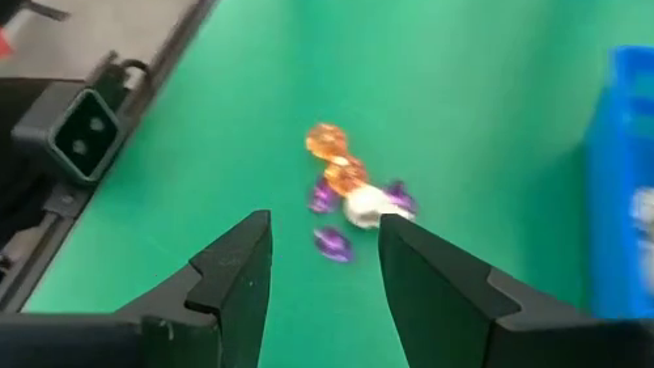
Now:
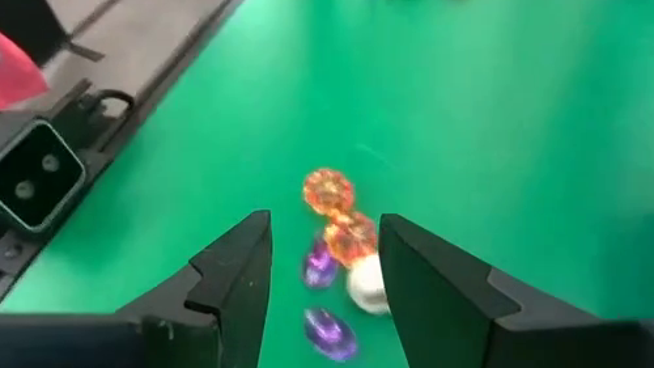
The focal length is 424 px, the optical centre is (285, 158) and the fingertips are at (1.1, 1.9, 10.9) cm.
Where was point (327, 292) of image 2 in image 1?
[330, 215]
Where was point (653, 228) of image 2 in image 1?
[563, 164]
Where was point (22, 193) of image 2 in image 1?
[77, 149]
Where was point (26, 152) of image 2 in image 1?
[78, 116]
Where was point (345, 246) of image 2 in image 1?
[342, 182]
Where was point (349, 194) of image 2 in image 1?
[343, 142]
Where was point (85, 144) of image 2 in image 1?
[115, 108]
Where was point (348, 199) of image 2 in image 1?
[342, 147]
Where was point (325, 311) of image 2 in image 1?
[329, 228]
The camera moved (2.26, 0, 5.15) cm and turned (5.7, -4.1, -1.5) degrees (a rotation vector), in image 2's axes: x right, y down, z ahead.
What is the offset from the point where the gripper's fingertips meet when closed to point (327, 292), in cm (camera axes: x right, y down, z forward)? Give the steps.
In image 1: (330, 215)
Lens distortion: small
With the camera's turn undone = (330, 215) rotated by (-5.7, 4.1, 1.5) degrees = (360, 261)
Parallax in x = 360 - 327 = 33 px
Pixels from centre = 360 - 285 = 75 px
Depth = (focal length × move right - pixels from centre × move ahead) / parallax = (424 × 2.26 - 75 × 5.15) / 33 = (958.24 - 386.25) / 33 = 571.99 / 33 = 17.3 cm
Right of the camera = (x - centre x) × depth / focal length = (327 - 285) × 17.3 / 424 = 1.7 cm
Down from the camera = (y - centre y) × depth / focal length = (292 - 158) × 17.3 / 424 = 5.5 cm
Offset = (right, down, depth) - fingertips = (1.7, 5.5, 17.3) - (1.1, 1.9, 10.9) = (0.6, 3.6, 6.4) cm
Would closing now pinch that exact spot? no
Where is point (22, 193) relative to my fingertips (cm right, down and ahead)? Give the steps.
In image 1: (77, 149)
Lens distortion: small
With the camera's turn undone = (77, 149) rotated by (-5.7, 4.1, 1.5) degrees = (113, 186)
Parallax in x = 113 - 22 = 91 px
Pixels from centre = 113 - 285 = -172 px
Depth = (focal length × move right - pixels from centre × move ahead) / parallax = (424 × 2.26 - (-172) × 5.15) / 91 = (958.24 - (-885.8)) / 91 = 1844.04 / 91 = 20.3 cm
Right of the camera ≈ -12.8 cm
Down from the camera ≈ 1.7 cm
Offset = (right, down, depth) - fingertips = (-12.8, 1.7, 20.3) - (1.1, 1.9, 10.9) = (-13.9, -0.2, 9.4) cm
Would closing now pinch that exact spot? no
